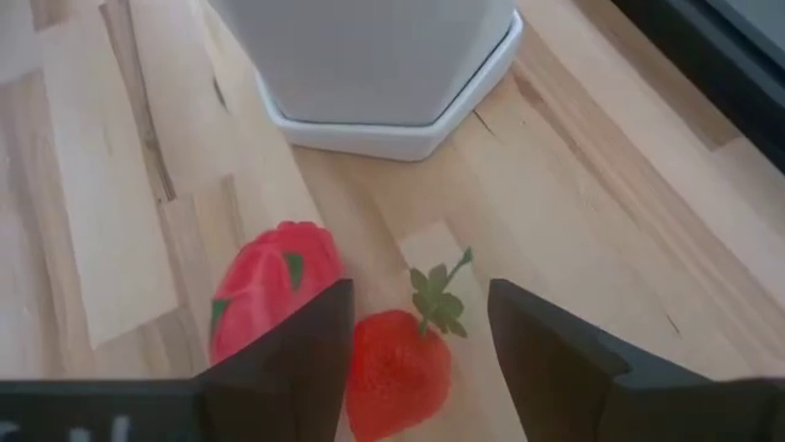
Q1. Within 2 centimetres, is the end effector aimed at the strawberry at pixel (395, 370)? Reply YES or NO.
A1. NO

